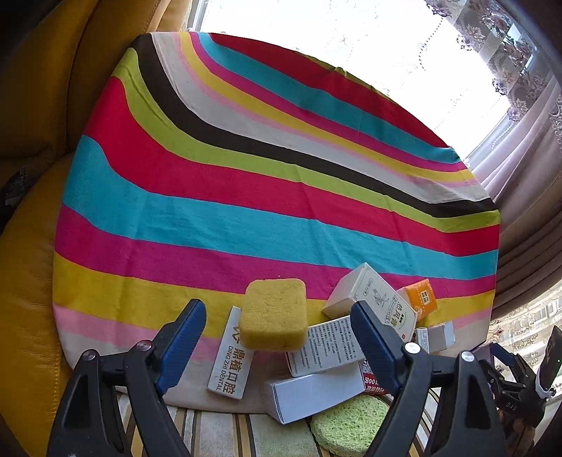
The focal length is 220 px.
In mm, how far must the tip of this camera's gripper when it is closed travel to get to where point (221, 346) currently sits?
74

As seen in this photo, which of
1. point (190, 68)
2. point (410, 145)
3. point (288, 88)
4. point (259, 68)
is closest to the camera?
point (190, 68)

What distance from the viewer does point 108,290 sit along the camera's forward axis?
0.511ft

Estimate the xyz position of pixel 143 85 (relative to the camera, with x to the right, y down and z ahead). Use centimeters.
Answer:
(-16.0, -18.9, 16.9)

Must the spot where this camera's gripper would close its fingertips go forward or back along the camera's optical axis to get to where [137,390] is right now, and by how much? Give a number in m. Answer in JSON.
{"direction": "back", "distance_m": 0.085}

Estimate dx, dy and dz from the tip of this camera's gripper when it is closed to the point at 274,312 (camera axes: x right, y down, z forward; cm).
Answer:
(-0.2, 1.4, 1.7)

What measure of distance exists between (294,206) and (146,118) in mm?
228

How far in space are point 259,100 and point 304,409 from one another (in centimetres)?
49.2

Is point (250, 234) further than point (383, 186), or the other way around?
point (383, 186)

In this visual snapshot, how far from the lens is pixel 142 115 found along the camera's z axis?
0.190 metres

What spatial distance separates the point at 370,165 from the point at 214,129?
0.338m

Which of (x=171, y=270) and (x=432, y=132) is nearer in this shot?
(x=171, y=270)

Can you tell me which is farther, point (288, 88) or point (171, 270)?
point (288, 88)

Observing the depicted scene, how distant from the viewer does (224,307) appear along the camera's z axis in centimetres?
19.2

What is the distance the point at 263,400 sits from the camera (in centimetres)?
15.4

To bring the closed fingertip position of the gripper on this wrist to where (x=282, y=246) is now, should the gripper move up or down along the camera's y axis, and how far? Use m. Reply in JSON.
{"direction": "up", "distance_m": 0.031}

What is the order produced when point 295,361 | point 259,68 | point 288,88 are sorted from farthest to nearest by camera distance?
point 288,88 → point 259,68 → point 295,361

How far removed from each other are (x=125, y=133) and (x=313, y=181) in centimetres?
27.2

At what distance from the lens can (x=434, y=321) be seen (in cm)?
27.3

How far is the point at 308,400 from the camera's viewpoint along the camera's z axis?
134 mm

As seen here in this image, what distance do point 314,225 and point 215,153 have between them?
0.173m

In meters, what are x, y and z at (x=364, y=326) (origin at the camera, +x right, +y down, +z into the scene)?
(0.041, 0.040, 0.092)

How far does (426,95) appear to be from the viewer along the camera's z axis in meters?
0.405

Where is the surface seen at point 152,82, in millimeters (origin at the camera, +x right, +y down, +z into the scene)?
(-157, -202, 181)

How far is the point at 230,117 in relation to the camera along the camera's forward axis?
1.069 ft

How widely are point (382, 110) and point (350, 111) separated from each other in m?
0.100

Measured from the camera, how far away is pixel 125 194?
0.193 meters
